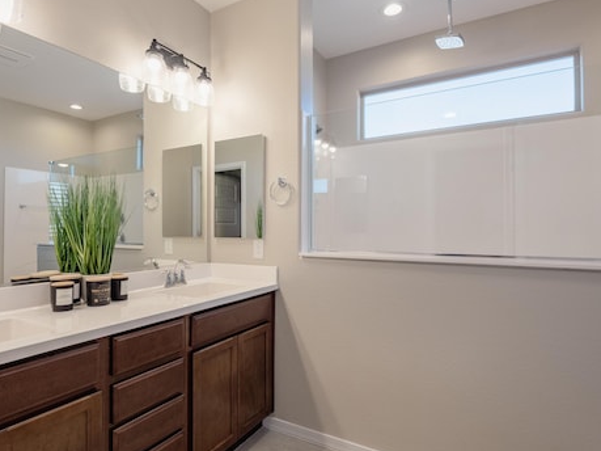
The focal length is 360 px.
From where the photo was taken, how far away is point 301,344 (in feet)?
7.14

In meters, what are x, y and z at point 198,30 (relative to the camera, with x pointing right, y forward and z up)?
(-0.71, 2.47, 1.33)

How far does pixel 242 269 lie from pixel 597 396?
1.87 metres

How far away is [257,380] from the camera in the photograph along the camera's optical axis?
2.08 metres

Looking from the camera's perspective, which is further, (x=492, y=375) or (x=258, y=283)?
(x=258, y=283)

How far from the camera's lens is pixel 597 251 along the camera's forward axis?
176cm

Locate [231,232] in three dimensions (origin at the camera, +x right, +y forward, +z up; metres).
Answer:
(-0.48, 2.45, -0.05)

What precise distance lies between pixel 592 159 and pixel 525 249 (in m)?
0.59

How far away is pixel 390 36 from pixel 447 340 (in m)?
2.46

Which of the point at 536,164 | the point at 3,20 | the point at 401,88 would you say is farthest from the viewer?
the point at 401,88

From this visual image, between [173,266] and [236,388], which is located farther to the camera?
[173,266]

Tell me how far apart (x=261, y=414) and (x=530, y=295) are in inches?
61.8

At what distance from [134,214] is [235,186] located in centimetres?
68

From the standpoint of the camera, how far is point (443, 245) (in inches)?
91.0

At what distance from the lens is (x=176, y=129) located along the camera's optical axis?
7.68 feet

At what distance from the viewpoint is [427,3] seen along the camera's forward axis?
101 inches

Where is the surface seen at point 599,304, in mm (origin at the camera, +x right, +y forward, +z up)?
(1236, 1541, -330)

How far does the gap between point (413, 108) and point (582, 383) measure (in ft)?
7.12

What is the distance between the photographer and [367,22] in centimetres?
281

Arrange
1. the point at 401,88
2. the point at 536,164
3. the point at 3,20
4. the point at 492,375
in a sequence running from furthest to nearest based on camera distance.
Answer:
1. the point at 401,88
2. the point at 536,164
3. the point at 492,375
4. the point at 3,20

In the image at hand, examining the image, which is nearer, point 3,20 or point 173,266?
point 3,20

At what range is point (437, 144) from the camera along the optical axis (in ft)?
7.91

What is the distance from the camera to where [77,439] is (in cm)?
114
